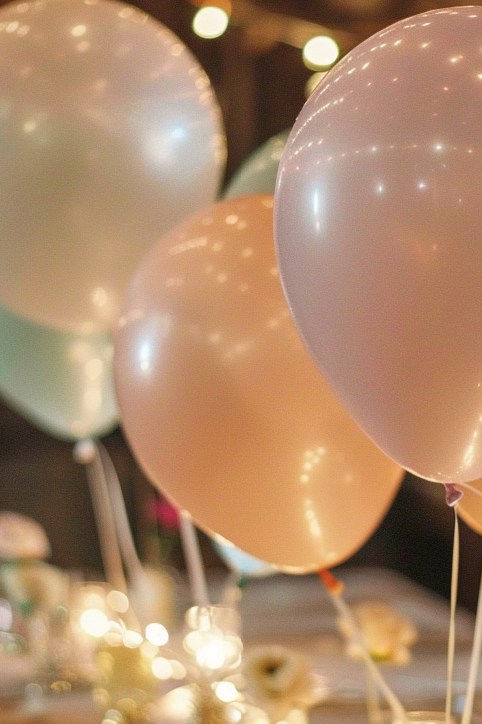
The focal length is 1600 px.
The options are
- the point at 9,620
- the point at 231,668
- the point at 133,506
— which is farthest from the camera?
the point at 133,506

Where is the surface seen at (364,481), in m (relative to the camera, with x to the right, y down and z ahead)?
(0.15, 0.14, 1.91)

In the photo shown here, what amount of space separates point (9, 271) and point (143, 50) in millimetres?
401

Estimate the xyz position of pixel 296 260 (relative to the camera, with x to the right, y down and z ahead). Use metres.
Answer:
(0.05, -0.10, 1.51)

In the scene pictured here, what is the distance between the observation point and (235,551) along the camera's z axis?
8.13 ft

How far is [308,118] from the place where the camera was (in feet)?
4.98

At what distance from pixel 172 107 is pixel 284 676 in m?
0.90

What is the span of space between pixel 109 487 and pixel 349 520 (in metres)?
3.92

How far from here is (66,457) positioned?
6.16 metres

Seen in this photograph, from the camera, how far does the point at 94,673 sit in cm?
281

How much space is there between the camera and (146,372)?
6.19ft

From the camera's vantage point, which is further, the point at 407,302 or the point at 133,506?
the point at 133,506

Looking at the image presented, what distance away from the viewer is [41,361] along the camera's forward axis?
3184 mm

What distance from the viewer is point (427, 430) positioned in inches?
58.5

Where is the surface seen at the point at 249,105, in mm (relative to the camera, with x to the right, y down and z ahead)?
(37, -1024, 6469)

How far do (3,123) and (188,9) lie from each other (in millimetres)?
4065

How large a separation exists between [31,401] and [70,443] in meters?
2.91

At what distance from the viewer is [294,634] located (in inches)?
129

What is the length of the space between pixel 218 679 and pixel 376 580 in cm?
164

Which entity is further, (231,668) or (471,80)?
(231,668)

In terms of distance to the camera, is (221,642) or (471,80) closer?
(471,80)

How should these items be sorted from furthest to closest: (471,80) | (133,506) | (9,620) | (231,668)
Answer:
(133,506) > (9,620) > (231,668) > (471,80)

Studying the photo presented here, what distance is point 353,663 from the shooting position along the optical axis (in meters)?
2.94
